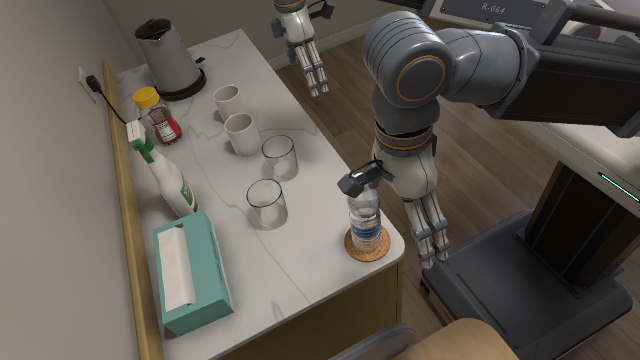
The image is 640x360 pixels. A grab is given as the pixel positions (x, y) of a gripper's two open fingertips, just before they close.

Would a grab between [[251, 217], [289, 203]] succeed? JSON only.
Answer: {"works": true}

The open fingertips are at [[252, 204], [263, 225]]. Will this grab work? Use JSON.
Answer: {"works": true}

